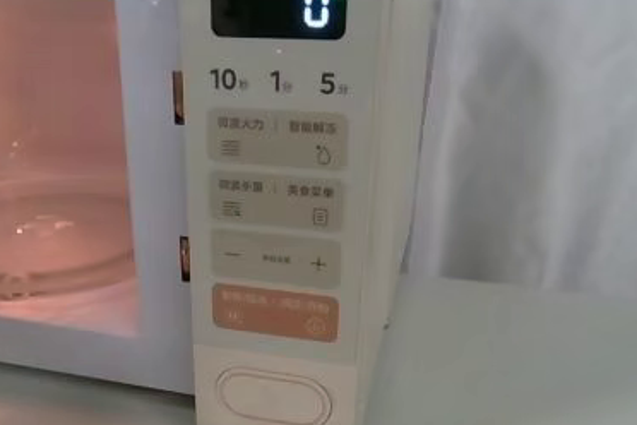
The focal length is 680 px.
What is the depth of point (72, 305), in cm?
40.3
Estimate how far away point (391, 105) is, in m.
0.280
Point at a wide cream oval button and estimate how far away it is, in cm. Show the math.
Position in the image: (255, 395)
Edges: (215, 388), (330, 405)
Span in pixels = sqrt((330 - 215)^2 + (405 - 388)^2) = 116 px
True span: about 5.7 cm
Distance = focal length * true span / span in pixels = 680 * 5.7 / 116 = 33.4 cm
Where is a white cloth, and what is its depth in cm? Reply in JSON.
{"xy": [613, 146], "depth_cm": 55.7}
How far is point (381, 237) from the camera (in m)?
0.310
